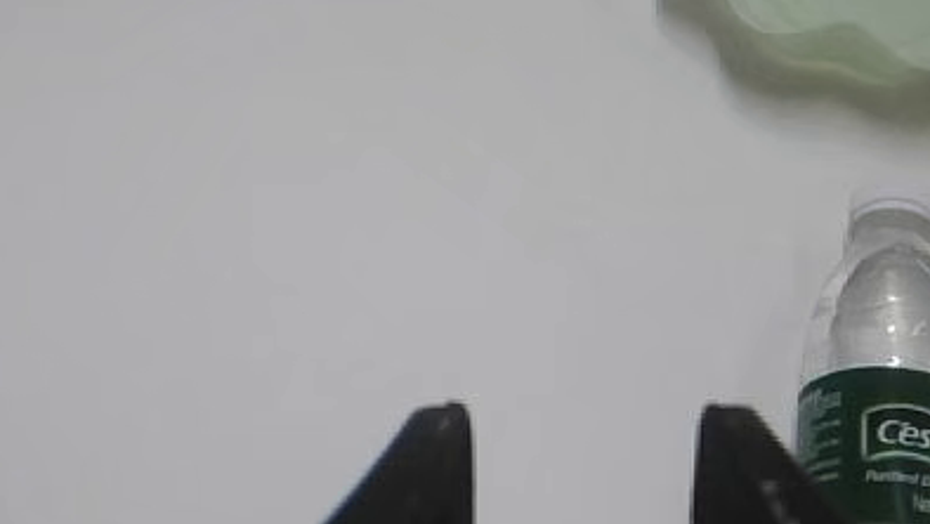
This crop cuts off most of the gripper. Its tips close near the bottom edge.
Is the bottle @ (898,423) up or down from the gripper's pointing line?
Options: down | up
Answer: down
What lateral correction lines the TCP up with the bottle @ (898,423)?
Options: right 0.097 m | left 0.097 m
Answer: right 0.097 m
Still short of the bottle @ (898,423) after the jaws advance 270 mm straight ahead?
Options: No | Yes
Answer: No
